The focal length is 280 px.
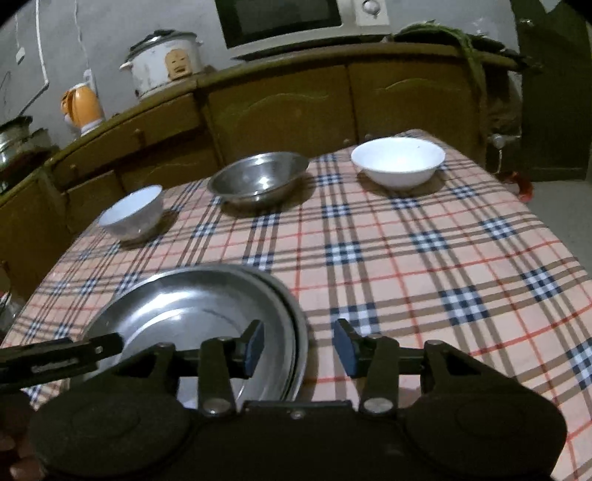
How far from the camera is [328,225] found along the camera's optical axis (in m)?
0.347

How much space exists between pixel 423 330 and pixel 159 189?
44.3cm

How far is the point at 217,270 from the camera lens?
0.232 m

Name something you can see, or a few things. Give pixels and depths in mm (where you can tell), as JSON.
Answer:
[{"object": "rice cooker", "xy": [164, 62], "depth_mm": 643}, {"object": "shallow white bowl", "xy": [398, 160], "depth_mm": 425}, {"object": "orange kettle", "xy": [81, 105]}, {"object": "steel bowl", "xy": [258, 177], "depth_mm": 469}, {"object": "microwave", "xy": [289, 18]}, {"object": "deep white bowl", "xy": [131, 212]}]

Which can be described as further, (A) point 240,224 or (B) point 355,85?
(B) point 355,85

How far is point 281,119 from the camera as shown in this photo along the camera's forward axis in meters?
0.636

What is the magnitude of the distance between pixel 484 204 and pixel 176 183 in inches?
31.10

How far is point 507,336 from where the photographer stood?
0.559 feet

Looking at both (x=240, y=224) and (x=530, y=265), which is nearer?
(x=530, y=265)

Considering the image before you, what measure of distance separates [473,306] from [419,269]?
0.223 feet

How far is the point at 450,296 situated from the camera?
21.8 cm

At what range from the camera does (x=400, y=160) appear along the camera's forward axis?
1.390 ft

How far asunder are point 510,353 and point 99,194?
1.110 m

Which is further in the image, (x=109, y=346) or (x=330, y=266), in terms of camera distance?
(x=330, y=266)

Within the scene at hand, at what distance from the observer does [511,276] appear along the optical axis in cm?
21.3

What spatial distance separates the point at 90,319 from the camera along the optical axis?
29.2 cm

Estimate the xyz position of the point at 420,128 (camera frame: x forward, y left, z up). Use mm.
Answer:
(615, -324, 346)

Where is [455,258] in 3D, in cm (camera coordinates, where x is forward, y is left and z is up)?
(25.2, -16.3, 0.2)
